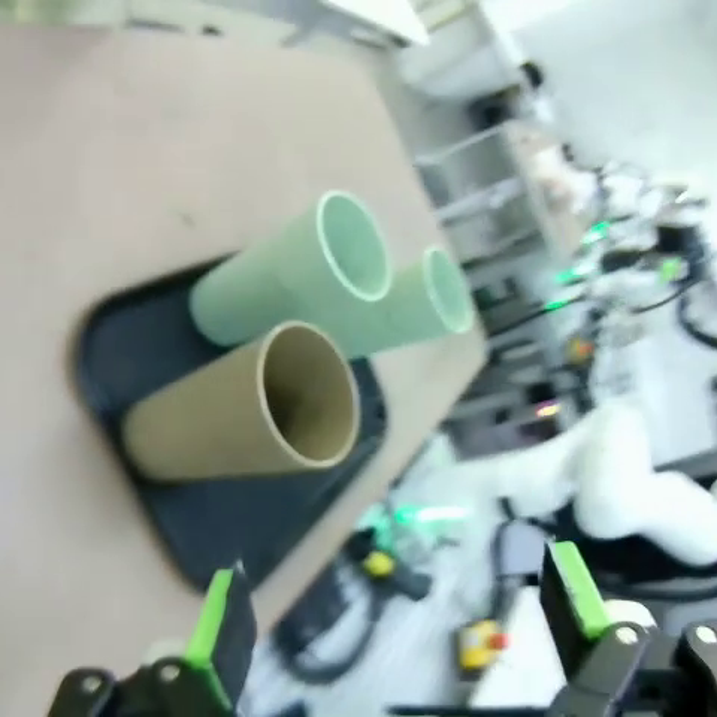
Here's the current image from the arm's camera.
Starting at the tan cup at (x=178, y=432) in the picture, which horizontal direction leads toward the green cup at (x=324, y=268), right or left?
right
If a tape measure were stretched from the green cup at (x=324, y=268) to the tan cup at (x=178, y=432), which way would it unroll in the image, left or right?
left
